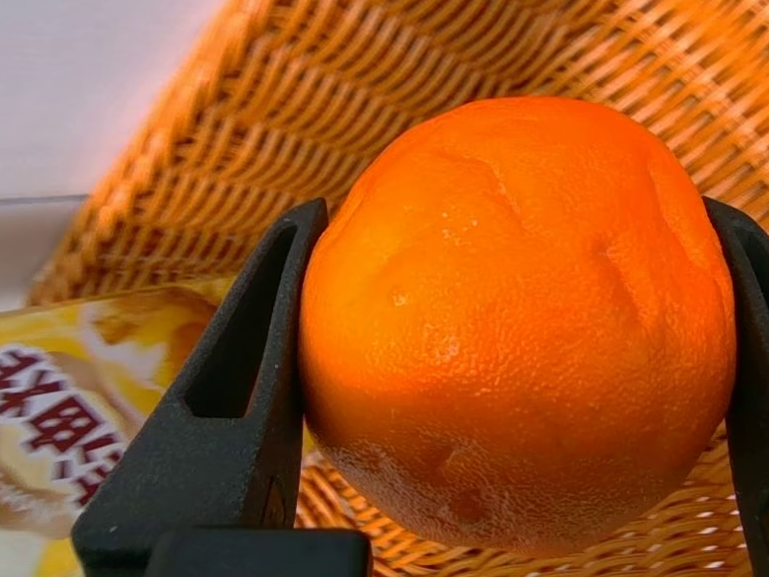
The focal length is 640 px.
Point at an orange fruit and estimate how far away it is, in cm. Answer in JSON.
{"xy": [519, 330], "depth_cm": 7.6}
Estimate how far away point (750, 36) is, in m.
0.17
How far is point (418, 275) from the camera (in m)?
0.08
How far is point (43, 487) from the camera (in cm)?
13.3
